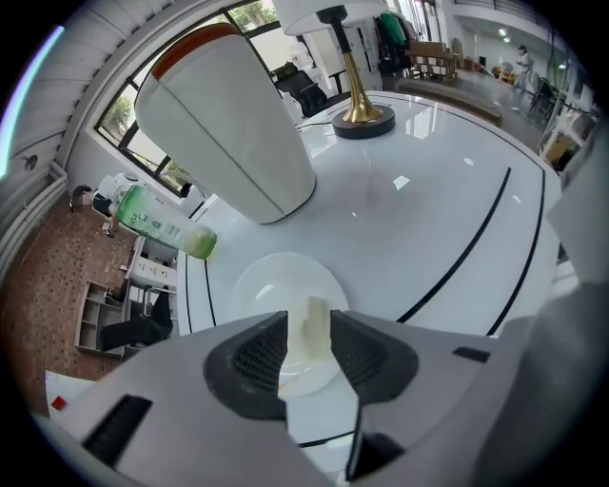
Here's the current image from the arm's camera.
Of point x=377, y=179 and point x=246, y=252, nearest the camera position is point x=377, y=179.
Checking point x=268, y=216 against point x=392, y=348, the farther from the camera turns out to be point x=268, y=216.
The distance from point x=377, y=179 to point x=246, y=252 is 21.8 centimetres.
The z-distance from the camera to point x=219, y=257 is 24.0 centimetres.
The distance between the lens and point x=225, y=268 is 22.0 centimetres.
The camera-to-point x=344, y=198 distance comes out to 18.3 centimetres.
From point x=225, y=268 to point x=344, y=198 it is 21.8 centimetres.
